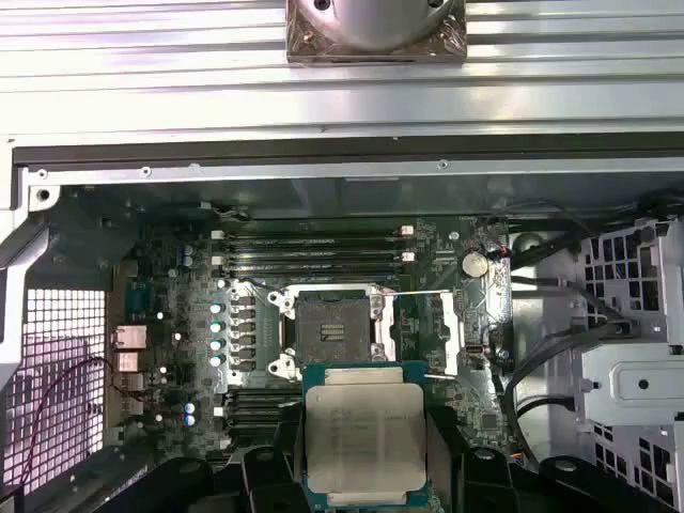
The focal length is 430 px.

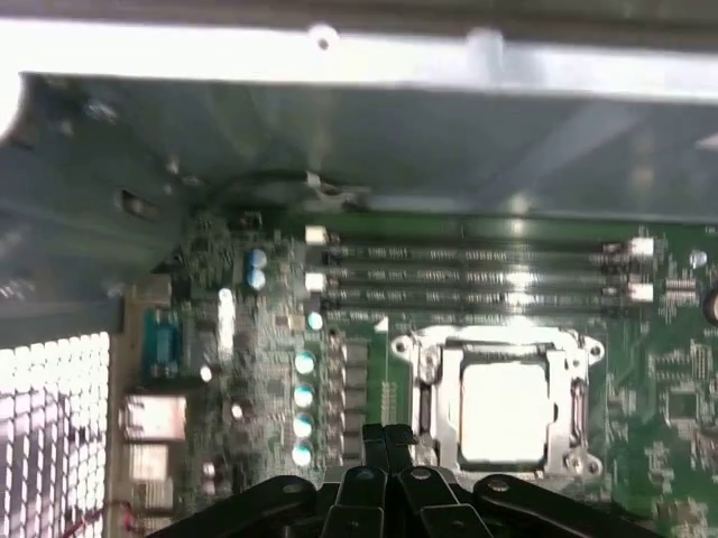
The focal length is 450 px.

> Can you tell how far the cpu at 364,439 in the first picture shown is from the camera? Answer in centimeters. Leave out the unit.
15.1
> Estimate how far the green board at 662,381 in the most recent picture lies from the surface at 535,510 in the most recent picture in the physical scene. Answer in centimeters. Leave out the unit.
16.0
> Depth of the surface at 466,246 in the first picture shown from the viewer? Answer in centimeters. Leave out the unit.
34.1
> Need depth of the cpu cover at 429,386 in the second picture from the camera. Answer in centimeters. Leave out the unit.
20.6
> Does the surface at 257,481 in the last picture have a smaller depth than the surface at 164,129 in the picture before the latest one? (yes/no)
yes
